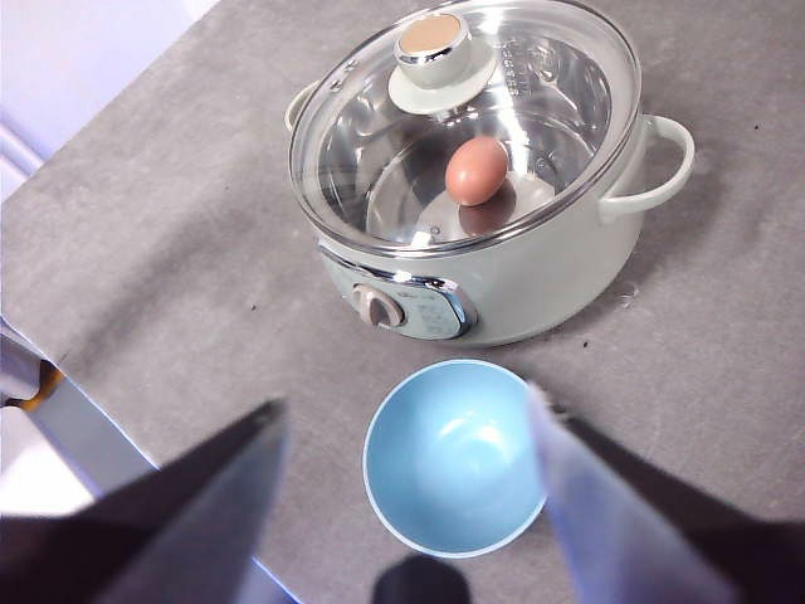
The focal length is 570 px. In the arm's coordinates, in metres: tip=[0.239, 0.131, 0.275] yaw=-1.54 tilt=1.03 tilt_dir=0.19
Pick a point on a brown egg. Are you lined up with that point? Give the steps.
Brown egg: pixel (479, 170)
Where the gripper would land, going straight down: (520, 600)
Error right in the picture ≈ 0.008 m, after correcting for the viewing angle (in raw pixels, the point is left of the landing spot)
Error up in the picture ≈ 0.267 m
Picture right, in the arm's axes = (cos(yaw), sin(yaw)) = (cos(-1.54), sin(-1.54)) = (0.031, -1.000)
Picture up, in the arm's axes = (-sin(yaw), cos(yaw)) = (1.000, 0.031)
Move = error right * picture right + error up * picture up = 0.008 * (0.031, -1.000) + 0.267 * (1.000, 0.031) = (0.267, 0.000) m
Target = tip + move = (0.239, 0.131) + (0.267, 0.000) = (0.506, 0.131) m
Distance to move = sqrt(0.267^2 + 0.000^2) = 0.267 m
Lined up (within 0.02 m)? 0.267 >= 0.02, so no
